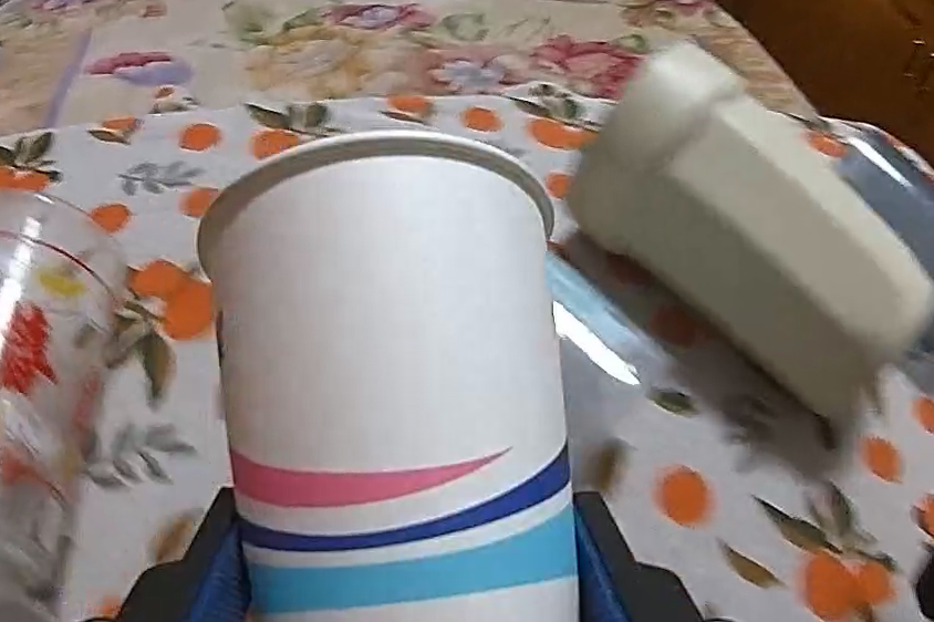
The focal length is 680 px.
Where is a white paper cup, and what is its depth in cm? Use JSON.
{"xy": [390, 416], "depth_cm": 8.9}
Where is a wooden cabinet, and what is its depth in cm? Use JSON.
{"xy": [921, 29], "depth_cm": 109.6}
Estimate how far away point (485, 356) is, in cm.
9.5
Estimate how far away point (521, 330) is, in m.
0.100
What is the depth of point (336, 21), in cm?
95.4
